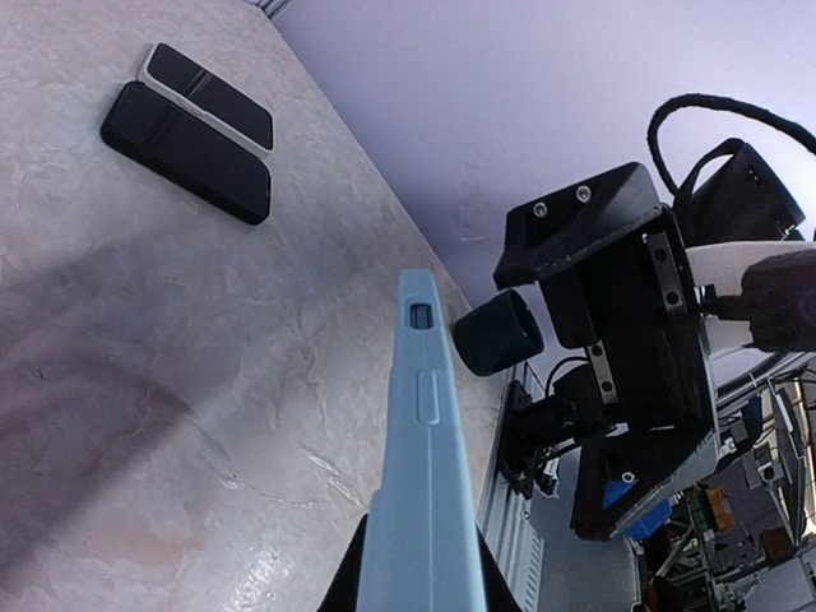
How far in front of the tool tip does the phone case seen at (168, 70) sit along the gripper's axis, ignoring sideways offset?
=> 30.7 cm.
Does the robot need to move its hand up or down, as its camera sees things, to point at the phone case seen at (168, 70)?
=> Up.
In the left-right direction, how far is the phone case seen at (168, 70) from the fingers?
=> Left: 20.6 cm.
